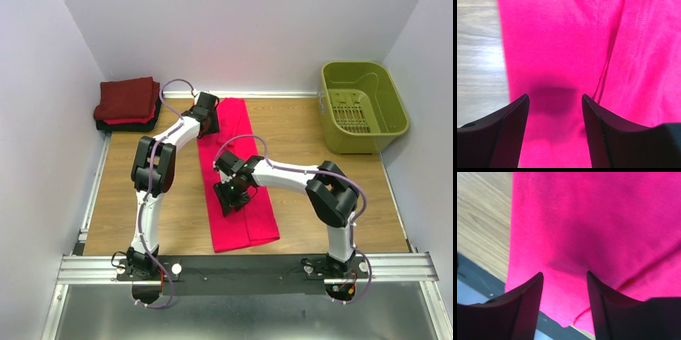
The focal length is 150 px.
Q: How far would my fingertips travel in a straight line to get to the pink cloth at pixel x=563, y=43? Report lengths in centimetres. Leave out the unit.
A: 5.8
